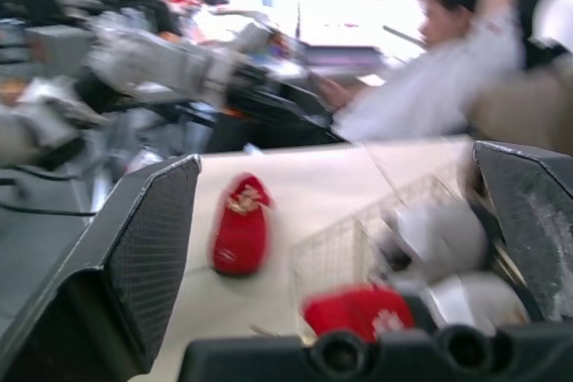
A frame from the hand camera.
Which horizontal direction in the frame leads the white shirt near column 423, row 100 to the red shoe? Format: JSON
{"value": "left"}
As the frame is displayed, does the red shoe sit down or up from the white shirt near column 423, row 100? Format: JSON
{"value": "down"}
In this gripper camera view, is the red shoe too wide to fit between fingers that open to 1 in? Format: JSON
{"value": true}
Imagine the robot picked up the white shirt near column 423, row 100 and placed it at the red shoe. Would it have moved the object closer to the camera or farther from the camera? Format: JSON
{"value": "closer"}
